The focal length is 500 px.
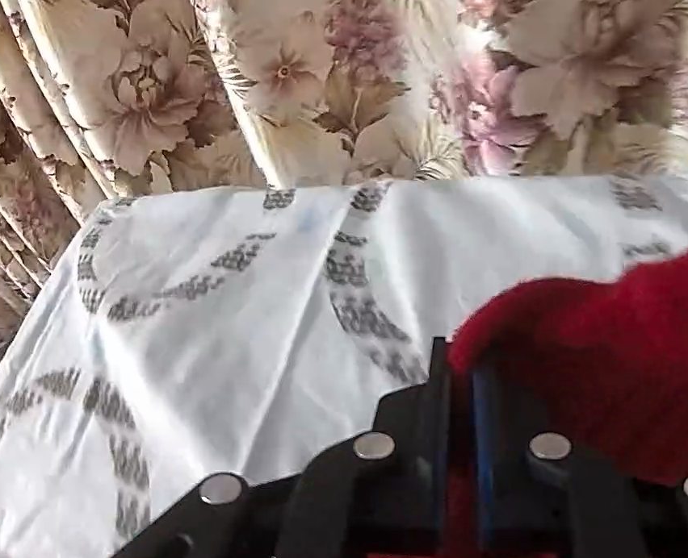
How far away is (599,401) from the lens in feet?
0.36

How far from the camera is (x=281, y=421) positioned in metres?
0.20

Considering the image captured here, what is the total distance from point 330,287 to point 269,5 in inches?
11.04

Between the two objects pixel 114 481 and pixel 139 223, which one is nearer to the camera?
pixel 114 481

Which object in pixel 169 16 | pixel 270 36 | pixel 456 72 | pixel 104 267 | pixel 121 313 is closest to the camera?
pixel 121 313

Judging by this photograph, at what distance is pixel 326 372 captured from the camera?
208 mm

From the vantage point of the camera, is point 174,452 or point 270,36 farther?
point 270,36

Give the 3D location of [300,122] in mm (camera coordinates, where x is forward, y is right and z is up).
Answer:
(463, -45, 149)

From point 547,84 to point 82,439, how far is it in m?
0.37

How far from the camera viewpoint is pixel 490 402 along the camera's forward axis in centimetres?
9.0

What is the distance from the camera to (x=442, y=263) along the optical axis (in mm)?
226

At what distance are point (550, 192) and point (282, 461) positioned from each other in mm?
175

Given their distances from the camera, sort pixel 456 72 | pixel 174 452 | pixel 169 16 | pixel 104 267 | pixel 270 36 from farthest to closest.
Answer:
pixel 169 16
pixel 270 36
pixel 456 72
pixel 104 267
pixel 174 452

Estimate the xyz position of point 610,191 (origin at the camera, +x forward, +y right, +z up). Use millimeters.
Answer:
(211, 127, 41)

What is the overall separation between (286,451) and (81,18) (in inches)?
17.66

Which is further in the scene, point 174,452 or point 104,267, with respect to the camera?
point 104,267

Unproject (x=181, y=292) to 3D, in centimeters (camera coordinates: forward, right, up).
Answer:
(26.2, -8.9, -0.9)

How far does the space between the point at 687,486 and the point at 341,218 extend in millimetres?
224

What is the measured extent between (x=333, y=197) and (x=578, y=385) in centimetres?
19.0

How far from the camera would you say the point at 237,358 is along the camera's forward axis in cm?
22.5

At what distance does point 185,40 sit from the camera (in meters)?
0.50

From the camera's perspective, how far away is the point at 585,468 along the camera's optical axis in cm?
6.7

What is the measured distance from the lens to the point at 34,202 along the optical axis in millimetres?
805
